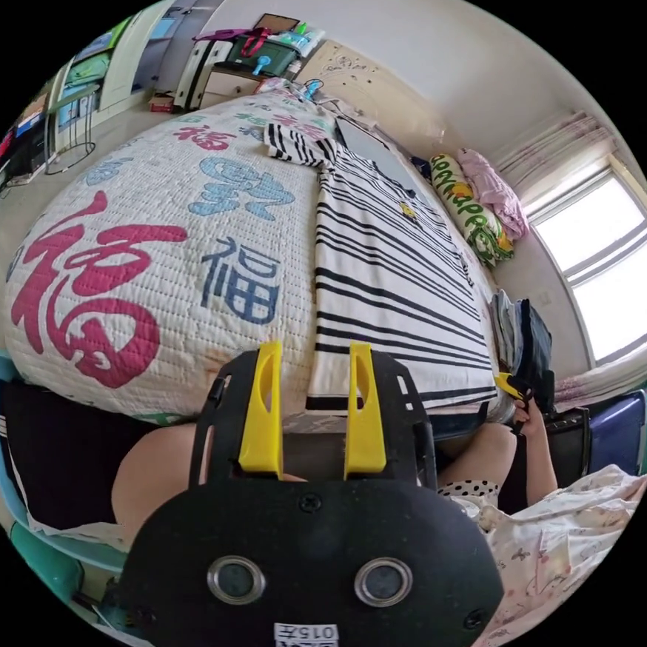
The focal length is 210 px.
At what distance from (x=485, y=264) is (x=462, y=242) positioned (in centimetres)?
68.5

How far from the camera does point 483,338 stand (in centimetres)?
59.1

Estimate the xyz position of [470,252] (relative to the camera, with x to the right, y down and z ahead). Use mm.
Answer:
(1067, -531, 1256)

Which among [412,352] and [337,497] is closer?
[337,497]

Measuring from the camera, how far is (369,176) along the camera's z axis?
586mm

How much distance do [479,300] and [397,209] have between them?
1.918ft

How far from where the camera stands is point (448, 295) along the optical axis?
0.511 metres

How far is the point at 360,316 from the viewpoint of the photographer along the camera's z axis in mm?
290

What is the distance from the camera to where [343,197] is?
425mm

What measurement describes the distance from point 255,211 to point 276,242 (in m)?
0.068

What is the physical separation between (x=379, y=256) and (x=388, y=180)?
1.749 feet

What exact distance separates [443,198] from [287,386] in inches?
82.45

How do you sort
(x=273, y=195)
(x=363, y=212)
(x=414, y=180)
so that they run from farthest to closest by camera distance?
(x=414, y=180) → (x=363, y=212) → (x=273, y=195)

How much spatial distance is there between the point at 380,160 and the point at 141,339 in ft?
3.792

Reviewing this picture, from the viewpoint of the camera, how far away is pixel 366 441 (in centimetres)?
6.5

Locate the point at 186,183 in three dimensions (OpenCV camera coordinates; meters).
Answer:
(-0.201, -0.215, 0.229)

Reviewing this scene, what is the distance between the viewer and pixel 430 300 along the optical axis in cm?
42.9

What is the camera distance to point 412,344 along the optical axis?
12.96 inches

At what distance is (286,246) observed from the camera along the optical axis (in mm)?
282

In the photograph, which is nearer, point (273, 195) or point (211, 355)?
point (211, 355)

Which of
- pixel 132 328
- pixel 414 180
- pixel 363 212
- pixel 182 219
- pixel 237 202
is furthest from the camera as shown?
pixel 414 180

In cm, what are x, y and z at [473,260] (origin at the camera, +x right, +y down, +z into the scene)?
(104.0, -45.6, 120.0)

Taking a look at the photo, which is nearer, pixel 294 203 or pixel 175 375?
pixel 175 375
